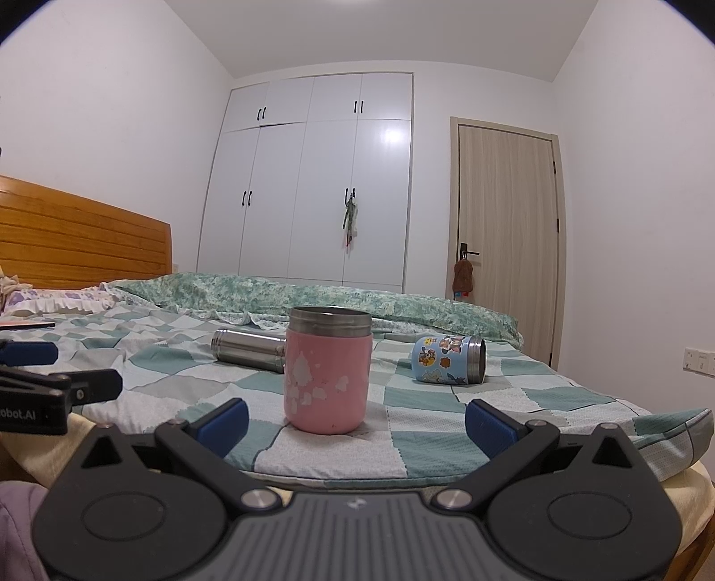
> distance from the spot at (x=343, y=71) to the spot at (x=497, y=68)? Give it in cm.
139.9 cm or so.
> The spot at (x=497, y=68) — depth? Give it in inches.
Depth: 83.6 in.
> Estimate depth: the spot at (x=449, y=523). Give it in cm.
I'd say 5.0 cm.
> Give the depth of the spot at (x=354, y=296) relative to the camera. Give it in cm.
The spot at (x=354, y=296) sits about 123.8 cm away.
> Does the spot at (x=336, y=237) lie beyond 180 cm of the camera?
yes
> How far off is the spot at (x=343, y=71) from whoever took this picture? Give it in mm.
Around 2350 mm.
